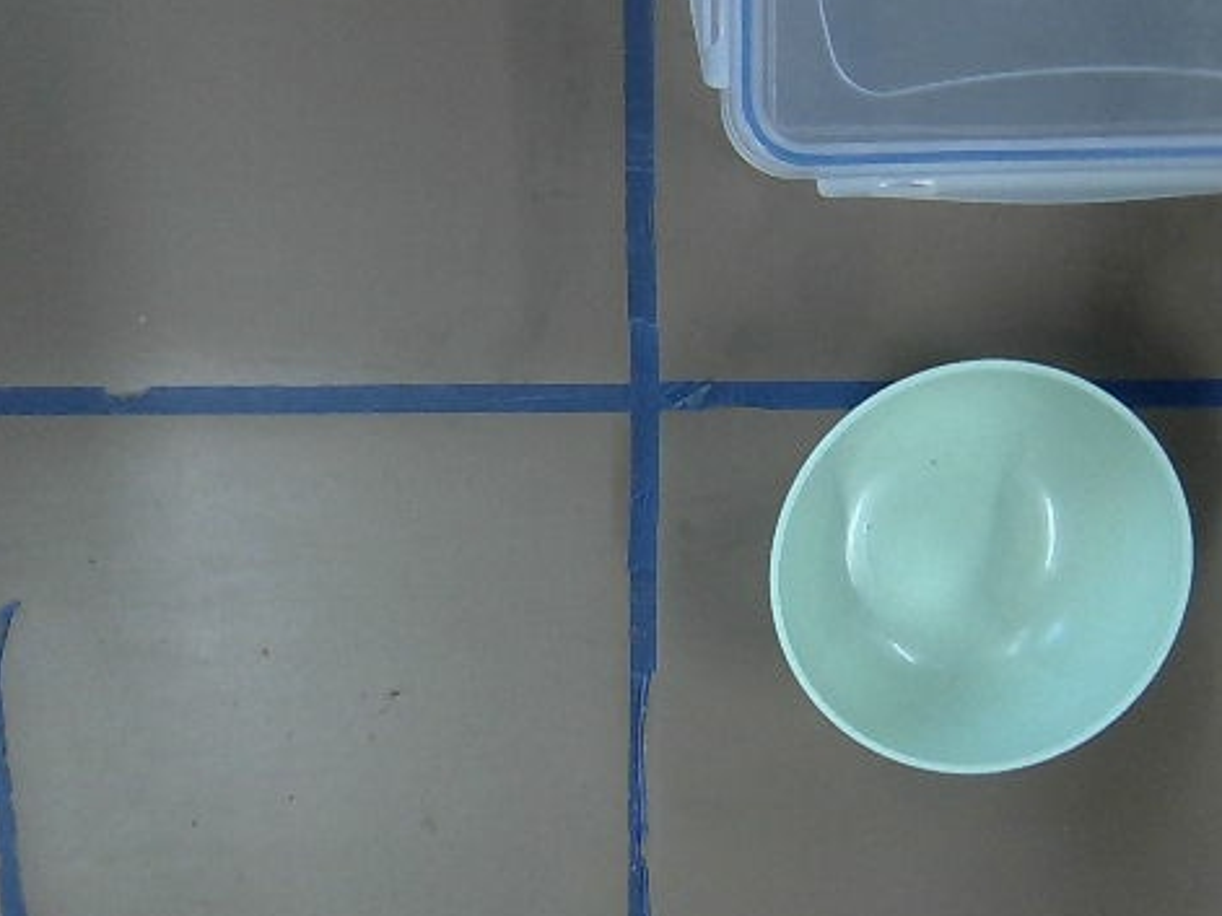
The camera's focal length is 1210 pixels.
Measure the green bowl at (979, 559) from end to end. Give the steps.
Real span ≈ 13.3 cm
Edges: (771, 566), (1192, 566)
Span in pixels = 1192 − 771 = 421 px
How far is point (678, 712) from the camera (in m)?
0.451
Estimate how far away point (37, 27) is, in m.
0.398
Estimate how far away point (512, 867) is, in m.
0.465
